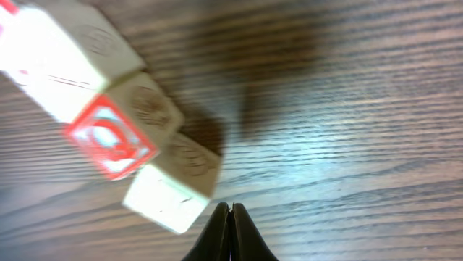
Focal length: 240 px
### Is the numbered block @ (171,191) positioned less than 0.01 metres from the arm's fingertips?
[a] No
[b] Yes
[a] No

